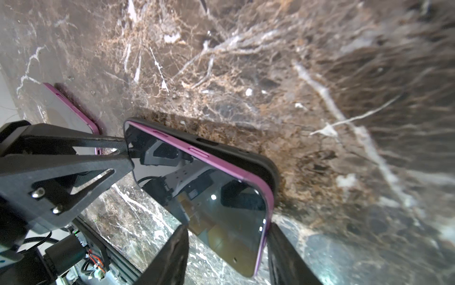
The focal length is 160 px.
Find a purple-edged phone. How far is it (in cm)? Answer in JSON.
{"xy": [220, 200], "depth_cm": 10.0}
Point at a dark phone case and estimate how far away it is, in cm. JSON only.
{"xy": [253, 162], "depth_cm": 9.5}
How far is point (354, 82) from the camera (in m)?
0.069
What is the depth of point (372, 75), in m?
0.066
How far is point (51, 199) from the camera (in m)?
0.126
